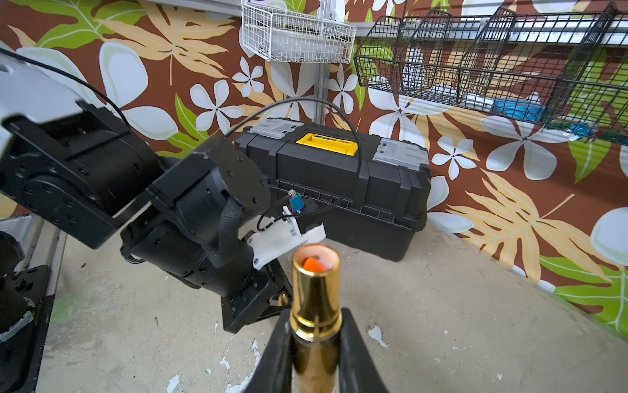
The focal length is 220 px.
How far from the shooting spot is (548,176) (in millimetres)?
408

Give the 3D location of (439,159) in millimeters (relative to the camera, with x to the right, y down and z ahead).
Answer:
(318, -85, 554)

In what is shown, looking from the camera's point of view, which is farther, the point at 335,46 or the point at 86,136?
the point at 335,46

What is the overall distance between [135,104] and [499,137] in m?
0.796

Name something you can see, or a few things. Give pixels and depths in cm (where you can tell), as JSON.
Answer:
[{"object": "cap", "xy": [282, 300]}, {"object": "gold lipstick", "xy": [316, 289], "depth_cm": 6.9}]

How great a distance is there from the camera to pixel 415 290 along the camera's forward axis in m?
0.399

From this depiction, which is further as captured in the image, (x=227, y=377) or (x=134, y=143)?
(x=227, y=377)

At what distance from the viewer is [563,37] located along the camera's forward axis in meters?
0.337

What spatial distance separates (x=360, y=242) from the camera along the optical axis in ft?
1.491

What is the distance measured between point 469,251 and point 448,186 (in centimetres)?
15.0

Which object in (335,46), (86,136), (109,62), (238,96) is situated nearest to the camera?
(86,136)

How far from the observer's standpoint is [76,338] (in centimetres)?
30.0

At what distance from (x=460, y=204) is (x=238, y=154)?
21.77 inches

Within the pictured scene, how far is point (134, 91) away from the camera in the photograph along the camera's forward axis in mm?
495

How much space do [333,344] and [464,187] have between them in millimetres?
574

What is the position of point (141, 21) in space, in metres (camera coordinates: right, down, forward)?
(-0.353, -0.335, 0.453)

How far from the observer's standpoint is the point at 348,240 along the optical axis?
46.4 centimetres

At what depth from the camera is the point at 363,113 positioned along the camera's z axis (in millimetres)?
702
